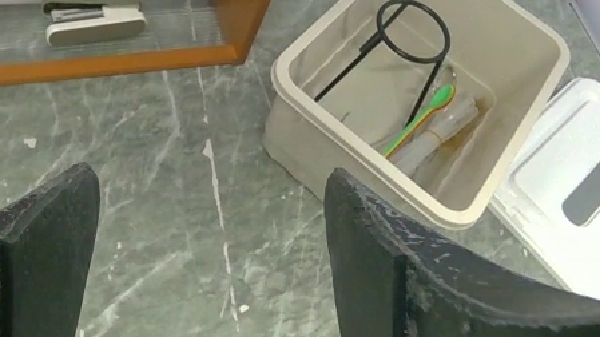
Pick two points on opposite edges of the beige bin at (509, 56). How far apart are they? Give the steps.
Actual span ≈ 21.3 cm
Opposite edges: (313, 24), (507, 166)
Span in the image = sqrt((507 - 313)^2 + (166 - 24)^2) = 240 px
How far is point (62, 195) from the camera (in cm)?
11.6
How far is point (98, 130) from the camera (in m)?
0.590
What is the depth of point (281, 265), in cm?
56.1
